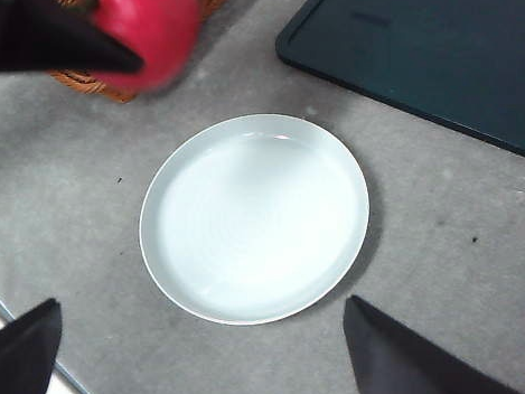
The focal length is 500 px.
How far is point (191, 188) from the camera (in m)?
0.441
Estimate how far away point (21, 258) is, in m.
0.468
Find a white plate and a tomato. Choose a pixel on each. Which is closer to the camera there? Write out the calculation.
White plate: at (254, 221), depth ≈ 40.8 cm
Tomato: at (147, 9), depth ≈ 26.5 cm
Comparison: 26.5 < 40.8
Closer to the camera: tomato
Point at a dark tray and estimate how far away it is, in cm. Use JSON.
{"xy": [441, 39], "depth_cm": 43.5}
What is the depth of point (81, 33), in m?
0.260
